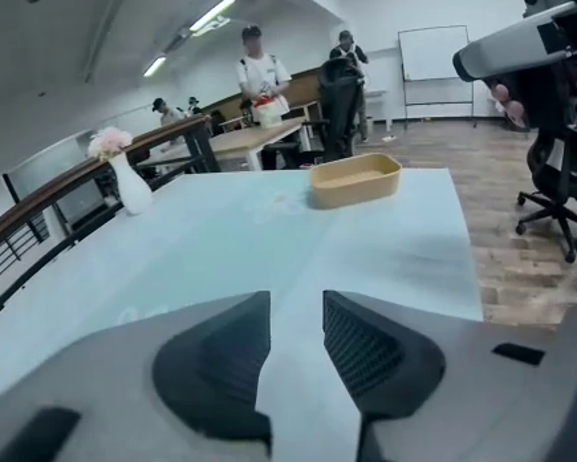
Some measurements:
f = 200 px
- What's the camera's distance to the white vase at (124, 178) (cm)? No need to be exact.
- approx. 52 centimeters
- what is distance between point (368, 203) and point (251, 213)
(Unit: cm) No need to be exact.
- approx. 23 centimeters
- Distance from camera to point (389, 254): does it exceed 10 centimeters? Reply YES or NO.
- YES
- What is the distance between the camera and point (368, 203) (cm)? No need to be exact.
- approx. 33 centimeters
